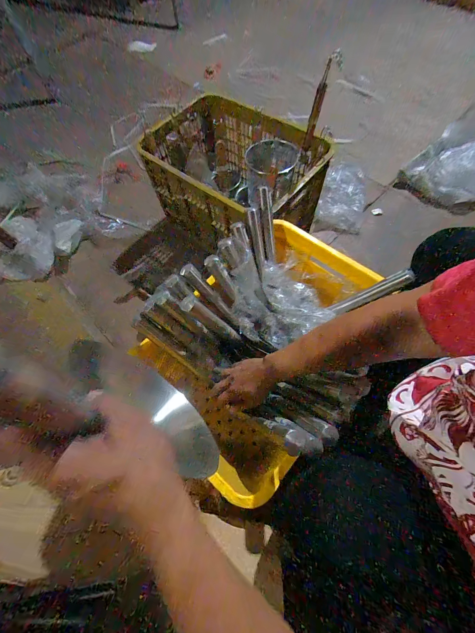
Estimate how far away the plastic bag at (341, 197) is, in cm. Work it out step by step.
Edge pixels: (350, 163), (335, 232)
True span ~ 29.0 cm
Apparent span = sqrt((350 - 335)**2 + (232 - 163)**2) = 71 px
Focal length ~ 260 px
Depth = focal length * true span / apparent span = 260 * 29.0 / 71 = 106.2 cm
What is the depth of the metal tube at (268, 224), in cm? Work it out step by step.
Edge pixels: (264, 186), (269, 262)
True span ~ 17.4 cm
Apparent span = sqrt((269 - 264)**2 + (262 - 186)**2) = 76 px
Depth = focal length * true span / apparent span = 260 * 17.4 / 76 = 59.5 cm
